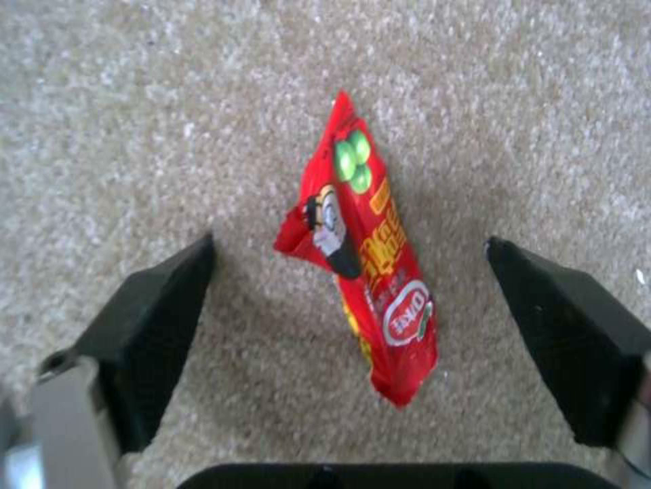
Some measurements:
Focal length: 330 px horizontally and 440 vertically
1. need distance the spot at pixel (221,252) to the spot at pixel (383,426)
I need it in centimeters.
roughly 7.3 cm
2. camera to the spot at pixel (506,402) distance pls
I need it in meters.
Maybe 0.119 m.
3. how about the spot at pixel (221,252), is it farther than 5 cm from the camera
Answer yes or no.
yes
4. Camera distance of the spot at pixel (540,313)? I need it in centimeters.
The camera is 9.3 cm from the spot at pixel (540,313).
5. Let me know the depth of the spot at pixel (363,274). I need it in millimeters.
Depth: 105 mm.
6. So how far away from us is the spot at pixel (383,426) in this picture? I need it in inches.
That's 4.6 in.
